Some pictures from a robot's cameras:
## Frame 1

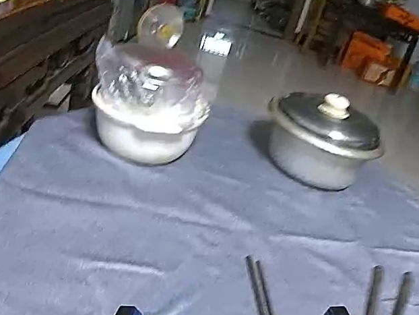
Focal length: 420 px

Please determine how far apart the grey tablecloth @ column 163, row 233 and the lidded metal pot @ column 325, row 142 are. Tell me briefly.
Looks like 11.9 inches.

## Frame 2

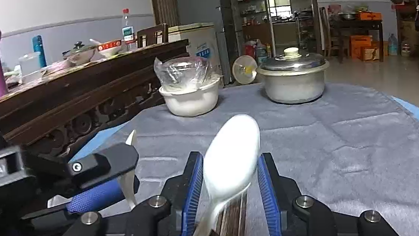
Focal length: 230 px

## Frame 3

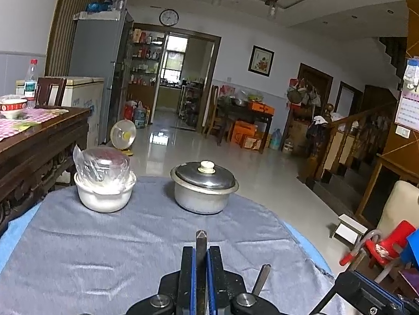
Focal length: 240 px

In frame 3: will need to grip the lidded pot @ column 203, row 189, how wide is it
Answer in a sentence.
My estimate is 8.0 inches.

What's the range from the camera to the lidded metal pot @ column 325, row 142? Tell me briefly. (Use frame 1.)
About 25.4 inches from the camera.

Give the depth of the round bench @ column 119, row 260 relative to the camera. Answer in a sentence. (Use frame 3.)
That's 19.7 inches.

